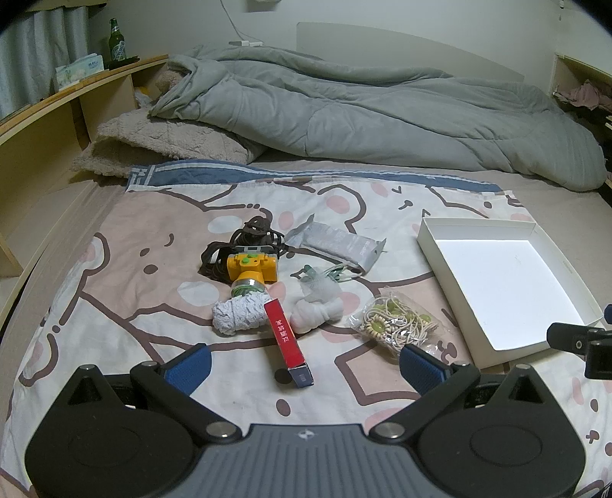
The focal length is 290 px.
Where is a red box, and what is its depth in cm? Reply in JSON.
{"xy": [287, 337], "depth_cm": 29.4}
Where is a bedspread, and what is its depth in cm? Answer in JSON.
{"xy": [115, 268], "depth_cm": 39.9}
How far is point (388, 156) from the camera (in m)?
0.706
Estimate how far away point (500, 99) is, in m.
0.800
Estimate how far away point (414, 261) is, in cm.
45.7
